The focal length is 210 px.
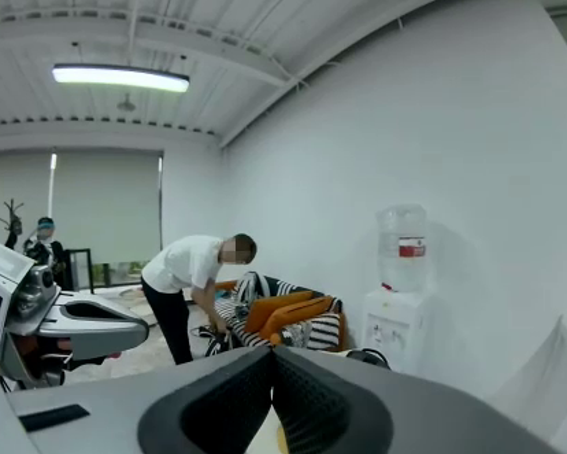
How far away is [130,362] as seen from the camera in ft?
4.837

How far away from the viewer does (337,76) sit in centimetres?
163.6

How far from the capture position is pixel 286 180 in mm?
2195

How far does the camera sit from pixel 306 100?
1967 millimetres

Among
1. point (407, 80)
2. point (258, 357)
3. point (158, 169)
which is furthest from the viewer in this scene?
point (158, 169)

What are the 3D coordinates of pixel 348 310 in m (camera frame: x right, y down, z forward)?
(0.520, 0.653, 1.523)

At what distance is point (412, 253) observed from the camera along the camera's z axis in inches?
37.54

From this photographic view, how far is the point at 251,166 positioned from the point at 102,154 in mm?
2355

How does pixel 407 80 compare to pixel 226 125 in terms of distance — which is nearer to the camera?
pixel 407 80

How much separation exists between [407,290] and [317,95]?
1.850 metres

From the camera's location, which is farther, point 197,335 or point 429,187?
point 197,335

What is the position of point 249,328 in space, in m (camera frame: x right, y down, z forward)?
(-0.256, 0.785, 1.476)

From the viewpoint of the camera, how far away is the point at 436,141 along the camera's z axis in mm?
1050

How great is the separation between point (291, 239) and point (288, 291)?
20.95 inches

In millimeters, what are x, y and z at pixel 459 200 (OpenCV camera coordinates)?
(970, -158, 958)

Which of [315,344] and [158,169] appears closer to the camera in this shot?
[315,344]

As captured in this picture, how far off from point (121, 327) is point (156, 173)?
3533mm

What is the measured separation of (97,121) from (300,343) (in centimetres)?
386.6

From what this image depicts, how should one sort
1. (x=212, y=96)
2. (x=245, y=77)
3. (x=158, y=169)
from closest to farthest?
(x=245, y=77) < (x=212, y=96) < (x=158, y=169)

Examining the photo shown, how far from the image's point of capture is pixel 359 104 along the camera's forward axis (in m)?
1.475

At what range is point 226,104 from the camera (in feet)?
8.433

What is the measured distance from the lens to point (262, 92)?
229.0cm

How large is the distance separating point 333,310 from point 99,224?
3.301 metres
